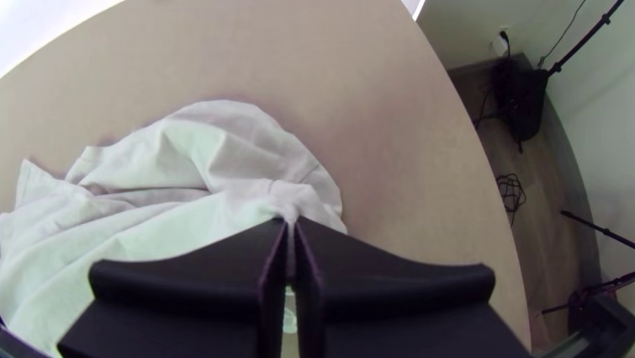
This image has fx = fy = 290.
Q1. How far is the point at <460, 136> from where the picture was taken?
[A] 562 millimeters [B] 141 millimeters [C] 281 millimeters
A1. C

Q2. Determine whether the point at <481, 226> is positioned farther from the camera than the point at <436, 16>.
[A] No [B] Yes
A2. A

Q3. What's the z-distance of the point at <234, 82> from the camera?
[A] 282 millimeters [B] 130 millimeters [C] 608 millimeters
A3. A

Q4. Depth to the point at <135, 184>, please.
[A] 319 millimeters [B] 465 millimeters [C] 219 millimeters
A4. C

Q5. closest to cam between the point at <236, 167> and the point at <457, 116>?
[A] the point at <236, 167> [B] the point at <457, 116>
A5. A

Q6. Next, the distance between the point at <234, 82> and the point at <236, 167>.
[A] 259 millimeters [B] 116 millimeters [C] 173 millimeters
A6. B

